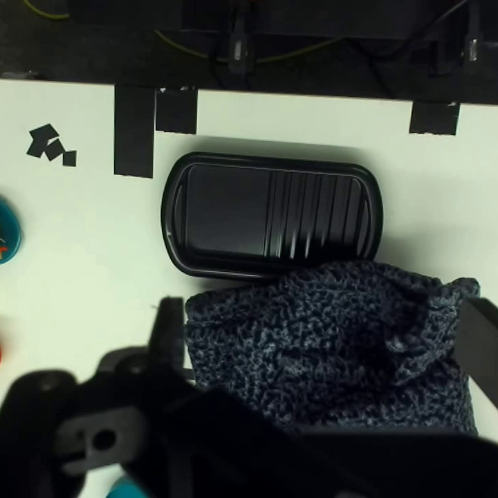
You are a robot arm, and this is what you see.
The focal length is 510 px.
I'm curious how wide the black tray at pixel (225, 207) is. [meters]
Just about 0.145 m.
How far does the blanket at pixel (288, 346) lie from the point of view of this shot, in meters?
About 0.558 m from the camera.
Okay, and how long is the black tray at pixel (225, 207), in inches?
It's about 10.4 in long.
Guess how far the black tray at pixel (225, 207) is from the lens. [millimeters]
Depth: 623 mm.
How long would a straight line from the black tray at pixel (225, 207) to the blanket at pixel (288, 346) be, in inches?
That's roughly 7.2 in.
